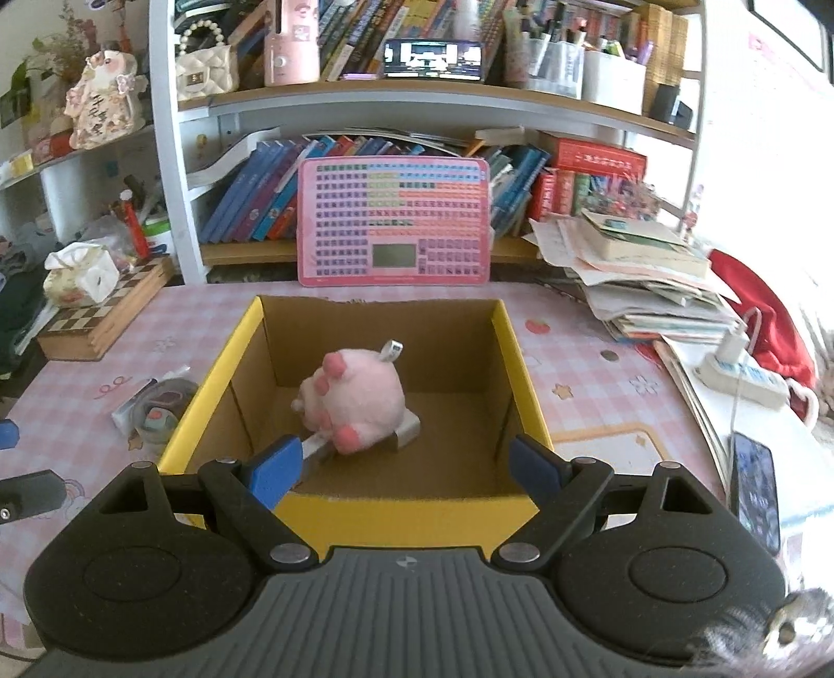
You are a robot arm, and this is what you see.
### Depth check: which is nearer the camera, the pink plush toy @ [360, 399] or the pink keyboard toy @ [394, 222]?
The pink plush toy.

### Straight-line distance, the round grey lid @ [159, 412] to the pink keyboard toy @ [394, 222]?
44.7 centimetres.

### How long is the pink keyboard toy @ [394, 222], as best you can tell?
31.7 centimetres.

